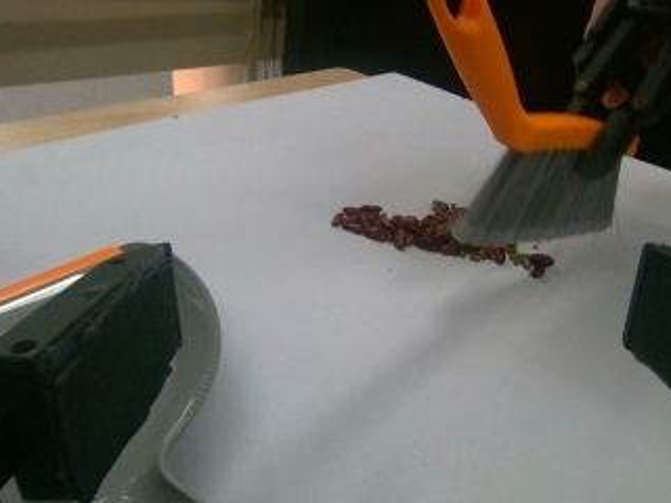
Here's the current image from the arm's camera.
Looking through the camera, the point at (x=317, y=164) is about 0.416 meters away.
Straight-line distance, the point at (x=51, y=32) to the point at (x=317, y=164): 1.348 meters.
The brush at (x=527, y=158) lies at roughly 0.251 meters from the camera.
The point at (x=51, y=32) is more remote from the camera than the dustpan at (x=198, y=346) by 1.138 meters.
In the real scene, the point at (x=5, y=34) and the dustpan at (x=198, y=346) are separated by 1.496 meters, point to point.
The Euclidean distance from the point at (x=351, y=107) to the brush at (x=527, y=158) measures 0.346 meters.
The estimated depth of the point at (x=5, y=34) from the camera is 1.271 meters.
